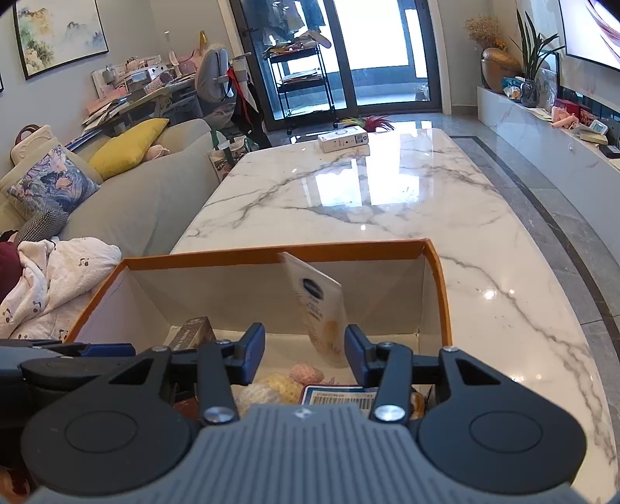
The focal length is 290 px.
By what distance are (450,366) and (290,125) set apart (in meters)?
2.60

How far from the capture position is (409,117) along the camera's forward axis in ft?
7.06

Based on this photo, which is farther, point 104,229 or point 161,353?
point 104,229

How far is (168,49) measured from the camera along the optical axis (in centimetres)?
183.9

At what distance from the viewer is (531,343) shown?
0.686 ft

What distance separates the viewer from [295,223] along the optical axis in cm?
45.4

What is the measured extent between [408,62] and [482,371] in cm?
289.5

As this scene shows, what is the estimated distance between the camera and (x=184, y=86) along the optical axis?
1.41 m

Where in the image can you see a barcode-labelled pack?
[337, 399]

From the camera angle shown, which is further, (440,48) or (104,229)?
(440,48)

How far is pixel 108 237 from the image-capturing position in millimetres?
744

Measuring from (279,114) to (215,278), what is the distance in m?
2.60

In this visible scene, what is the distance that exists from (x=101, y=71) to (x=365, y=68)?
2208mm

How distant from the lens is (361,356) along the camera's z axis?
0.10 m

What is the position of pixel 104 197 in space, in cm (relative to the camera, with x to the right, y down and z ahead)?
(-76.6, -24.5, 90.5)

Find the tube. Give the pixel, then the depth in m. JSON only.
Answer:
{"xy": [321, 306], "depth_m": 0.198}

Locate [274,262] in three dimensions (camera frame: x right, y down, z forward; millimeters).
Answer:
(-23, 1, 224)

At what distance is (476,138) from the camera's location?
5.236 feet

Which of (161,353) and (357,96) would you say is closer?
(161,353)
